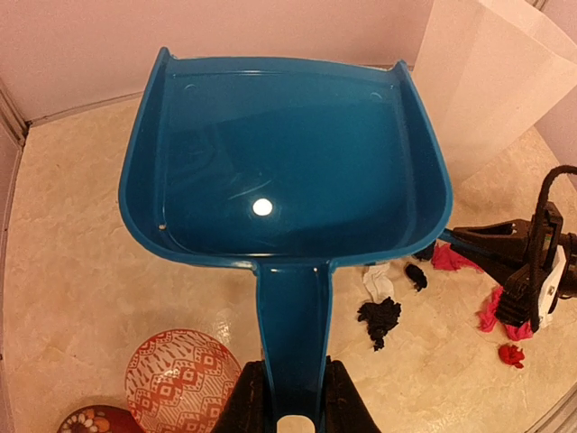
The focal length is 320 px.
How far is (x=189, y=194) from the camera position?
0.115 metres

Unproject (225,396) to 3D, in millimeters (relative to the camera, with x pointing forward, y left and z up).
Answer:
(287, 65, -184)

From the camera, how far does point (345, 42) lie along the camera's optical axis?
56.1cm

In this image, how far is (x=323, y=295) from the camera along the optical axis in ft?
0.275

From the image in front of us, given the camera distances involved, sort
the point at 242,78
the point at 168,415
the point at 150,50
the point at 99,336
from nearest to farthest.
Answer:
the point at 242,78
the point at 168,415
the point at 99,336
the point at 150,50

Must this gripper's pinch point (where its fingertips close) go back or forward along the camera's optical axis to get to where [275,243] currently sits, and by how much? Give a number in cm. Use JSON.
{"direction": "forward", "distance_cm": 1.8}

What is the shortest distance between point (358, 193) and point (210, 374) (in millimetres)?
273

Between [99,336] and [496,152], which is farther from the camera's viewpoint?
[496,152]

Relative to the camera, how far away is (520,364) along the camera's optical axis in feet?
1.066

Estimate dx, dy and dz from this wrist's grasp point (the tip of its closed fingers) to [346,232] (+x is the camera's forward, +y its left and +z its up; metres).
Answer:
(0.021, -0.020, 0.045)

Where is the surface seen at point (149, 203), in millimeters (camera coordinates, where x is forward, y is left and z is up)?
(105, 50, 5)

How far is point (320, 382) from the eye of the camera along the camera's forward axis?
78 mm

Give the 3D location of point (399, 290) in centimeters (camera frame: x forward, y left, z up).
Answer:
(38.2, -14.0, -9.4)

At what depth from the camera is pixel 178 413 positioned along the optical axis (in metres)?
0.272

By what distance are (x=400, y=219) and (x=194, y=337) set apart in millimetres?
244

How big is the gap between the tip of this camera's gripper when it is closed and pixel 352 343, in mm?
277

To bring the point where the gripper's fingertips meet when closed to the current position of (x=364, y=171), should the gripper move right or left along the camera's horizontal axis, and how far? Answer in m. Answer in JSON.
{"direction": "right", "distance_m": 0.029}

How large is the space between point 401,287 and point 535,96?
286 millimetres

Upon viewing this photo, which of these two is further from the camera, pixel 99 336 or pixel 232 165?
pixel 99 336

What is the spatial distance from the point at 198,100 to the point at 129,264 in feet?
0.988

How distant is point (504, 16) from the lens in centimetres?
34.0

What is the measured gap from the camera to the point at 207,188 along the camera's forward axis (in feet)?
0.380

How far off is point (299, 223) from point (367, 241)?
0.026 metres

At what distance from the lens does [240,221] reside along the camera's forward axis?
11.4cm

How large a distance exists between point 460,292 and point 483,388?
5.47 inches

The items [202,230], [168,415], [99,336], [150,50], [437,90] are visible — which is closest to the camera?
[202,230]

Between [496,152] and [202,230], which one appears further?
[496,152]
